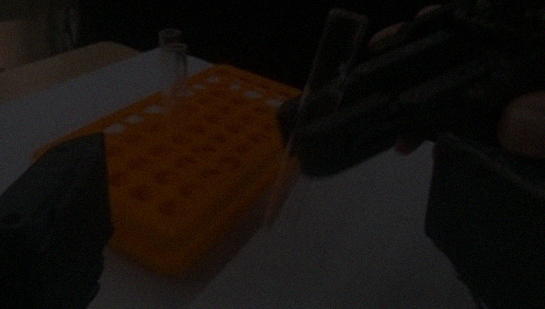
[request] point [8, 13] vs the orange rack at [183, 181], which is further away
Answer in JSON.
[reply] {"answer": "point [8, 13]"}
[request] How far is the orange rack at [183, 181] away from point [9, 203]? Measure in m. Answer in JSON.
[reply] {"answer_m": 0.234}
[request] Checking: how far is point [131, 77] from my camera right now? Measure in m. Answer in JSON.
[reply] {"answer_m": 0.531}
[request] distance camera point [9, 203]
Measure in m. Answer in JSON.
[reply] {"answer_m": 0.066}
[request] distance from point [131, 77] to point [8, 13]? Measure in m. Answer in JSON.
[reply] {"answer_m": 1.374}
